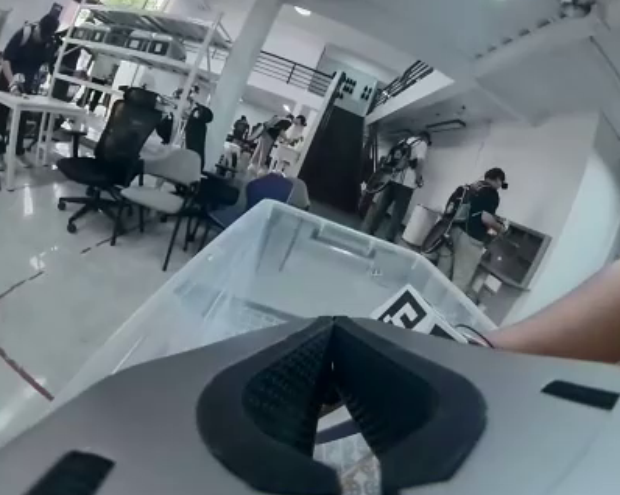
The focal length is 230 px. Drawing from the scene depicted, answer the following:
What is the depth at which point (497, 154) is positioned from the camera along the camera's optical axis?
260.0 cm

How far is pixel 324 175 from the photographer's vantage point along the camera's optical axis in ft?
16.836

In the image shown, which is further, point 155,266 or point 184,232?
point 184,232

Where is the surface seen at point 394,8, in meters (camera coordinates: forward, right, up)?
(1.522, 0.832, 2.364)

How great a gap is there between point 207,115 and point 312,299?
2.091 m

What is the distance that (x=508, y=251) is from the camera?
220.5 cm

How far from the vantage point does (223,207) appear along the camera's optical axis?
2.188 m

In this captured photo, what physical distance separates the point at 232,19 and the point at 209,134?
6010 millimetres

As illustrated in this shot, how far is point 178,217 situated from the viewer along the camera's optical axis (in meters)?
1.494

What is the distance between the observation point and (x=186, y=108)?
171.9 cm

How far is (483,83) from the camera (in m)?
1.825

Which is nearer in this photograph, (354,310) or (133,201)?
(354,310)

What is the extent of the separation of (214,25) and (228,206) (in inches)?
64.84

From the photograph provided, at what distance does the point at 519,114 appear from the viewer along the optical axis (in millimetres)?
1936

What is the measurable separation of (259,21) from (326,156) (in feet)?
11.733

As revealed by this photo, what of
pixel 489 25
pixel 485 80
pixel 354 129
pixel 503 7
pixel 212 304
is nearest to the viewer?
pixel 212 304

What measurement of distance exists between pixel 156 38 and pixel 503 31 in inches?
128.21

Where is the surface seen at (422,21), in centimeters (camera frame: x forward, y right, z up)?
(153.6, 113.2, 224.7)

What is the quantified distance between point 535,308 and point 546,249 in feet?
2.019

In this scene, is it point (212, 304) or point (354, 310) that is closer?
point (212, 304)

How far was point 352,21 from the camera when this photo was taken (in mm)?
1686

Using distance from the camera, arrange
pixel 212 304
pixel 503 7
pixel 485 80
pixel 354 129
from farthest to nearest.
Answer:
pixel 354 129 > pixel 485 80 > pixel 503 7 > pixel 212 304

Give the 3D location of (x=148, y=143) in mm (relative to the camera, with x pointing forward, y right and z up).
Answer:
(1760, -1461, 858)
